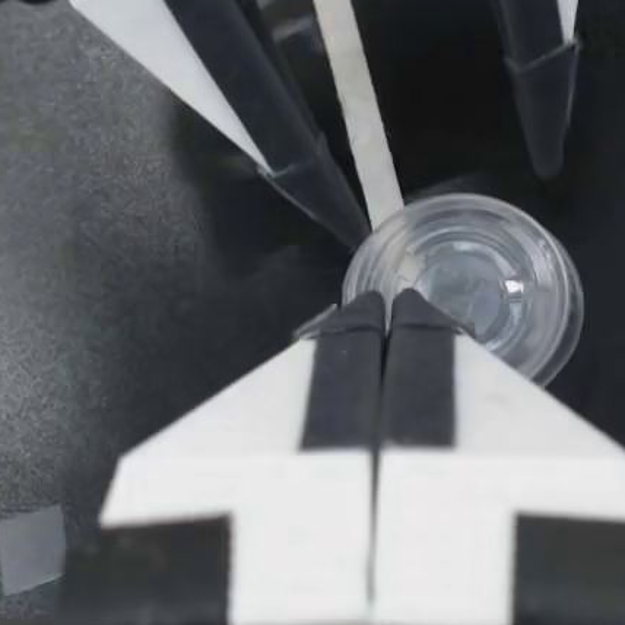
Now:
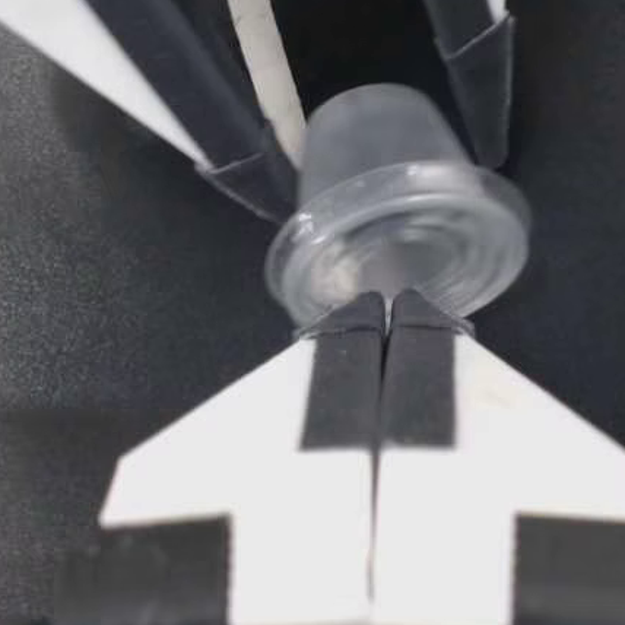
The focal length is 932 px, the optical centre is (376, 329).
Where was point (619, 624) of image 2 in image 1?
on the gripper
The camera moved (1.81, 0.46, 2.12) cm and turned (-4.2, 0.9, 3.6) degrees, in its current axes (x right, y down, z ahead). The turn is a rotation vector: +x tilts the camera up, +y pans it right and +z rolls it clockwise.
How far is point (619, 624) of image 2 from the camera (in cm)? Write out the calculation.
In image 1: it moves with the camera, so can't triangulate
Estimated depth: about 6.0 cm
